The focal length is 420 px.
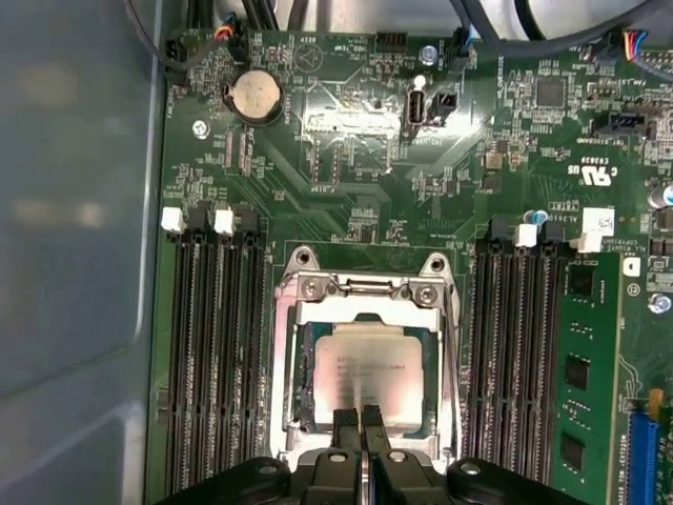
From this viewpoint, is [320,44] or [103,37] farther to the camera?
[320,44]

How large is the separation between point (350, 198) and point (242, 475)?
11.2 centimetres

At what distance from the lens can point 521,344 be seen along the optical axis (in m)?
0.169

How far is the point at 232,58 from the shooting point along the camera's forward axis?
6.97 inches

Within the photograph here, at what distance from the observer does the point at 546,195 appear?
173mm

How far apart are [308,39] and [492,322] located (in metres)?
0.141

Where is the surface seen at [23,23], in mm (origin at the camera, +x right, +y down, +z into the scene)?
(-78, -58, 104)

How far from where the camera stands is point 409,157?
0.573 feet

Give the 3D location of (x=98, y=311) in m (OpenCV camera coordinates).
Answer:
(-0.081, 0.019, 0.141)

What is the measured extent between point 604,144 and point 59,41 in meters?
0.199

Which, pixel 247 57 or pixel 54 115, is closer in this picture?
pixel 54 115

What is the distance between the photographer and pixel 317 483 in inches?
3.75

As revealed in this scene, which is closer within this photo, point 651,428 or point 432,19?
point 651,428

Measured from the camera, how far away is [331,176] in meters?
0.176

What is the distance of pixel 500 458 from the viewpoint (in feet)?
0.559

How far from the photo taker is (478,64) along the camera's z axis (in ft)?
0.573

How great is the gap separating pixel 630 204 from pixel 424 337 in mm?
103
